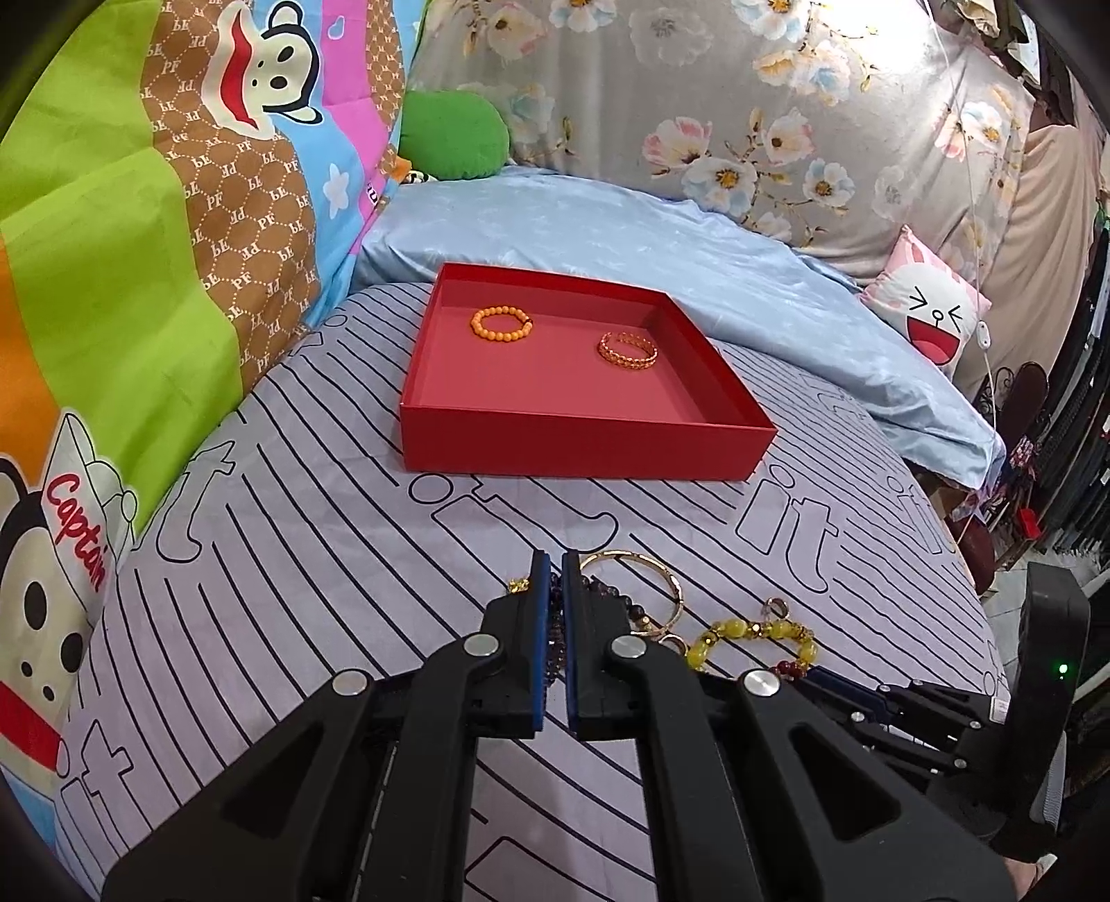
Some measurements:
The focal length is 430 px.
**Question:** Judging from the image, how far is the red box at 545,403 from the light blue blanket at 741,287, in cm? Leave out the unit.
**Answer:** 46.3

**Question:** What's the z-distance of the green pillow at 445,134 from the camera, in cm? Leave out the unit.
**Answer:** 75.1

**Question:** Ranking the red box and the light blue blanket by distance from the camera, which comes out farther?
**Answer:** light blue blanket

